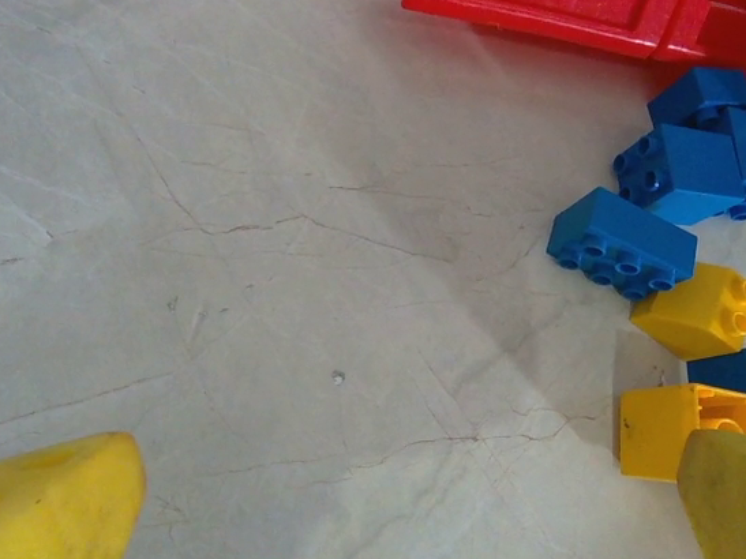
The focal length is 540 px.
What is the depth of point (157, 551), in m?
0.154
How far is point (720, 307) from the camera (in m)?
0.208
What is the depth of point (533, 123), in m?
0.247
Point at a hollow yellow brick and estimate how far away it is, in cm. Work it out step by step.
Location: (700, 319)
Endpoints: (674, 353), (718, 265)
Size in the image = √((718 - 674)² + (353 - 265)²) = 98 px
True size ≈ 4.1 cm
Distance from the camera = focal length × true size / size in the image = 540 × 4.1 / 98 = 22.6 cm
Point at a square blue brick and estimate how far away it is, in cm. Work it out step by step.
Location: (621, 244)
Endpoints: (558, 215), (686, 279)
Size in the image = √((686 - 558)² + (279 - 215)²) = 143 px
True size ≈ 5.5 cm
Distance from the camera = focal length × true size / size in the image = 540 × 5.5 / 143 = 20.8 cm
